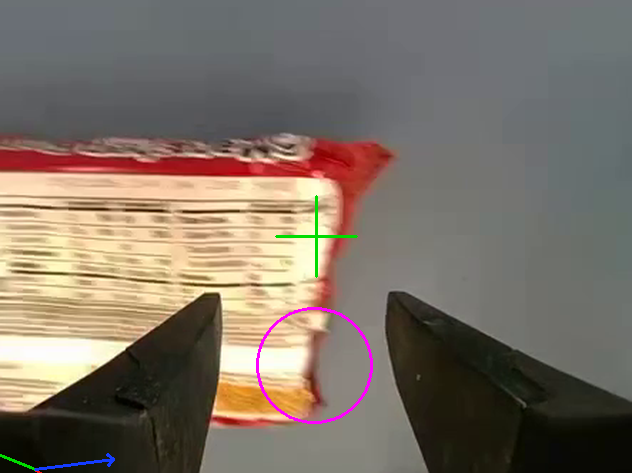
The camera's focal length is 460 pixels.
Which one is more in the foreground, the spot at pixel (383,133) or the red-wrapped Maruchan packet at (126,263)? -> The red-wrapped Maruchan packet at (126,263)
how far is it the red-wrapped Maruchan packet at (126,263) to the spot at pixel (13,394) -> 65 mm
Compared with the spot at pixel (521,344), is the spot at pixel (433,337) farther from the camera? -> No
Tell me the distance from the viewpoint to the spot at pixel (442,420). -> 82 mm
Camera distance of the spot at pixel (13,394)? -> 143 mm
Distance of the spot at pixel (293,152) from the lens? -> 130 mm
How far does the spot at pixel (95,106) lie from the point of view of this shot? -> 137 mm
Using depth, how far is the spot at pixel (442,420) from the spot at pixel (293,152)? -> 79 mm
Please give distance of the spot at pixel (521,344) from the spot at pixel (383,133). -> 116 mm
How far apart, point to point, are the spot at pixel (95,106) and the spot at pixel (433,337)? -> 119 mm
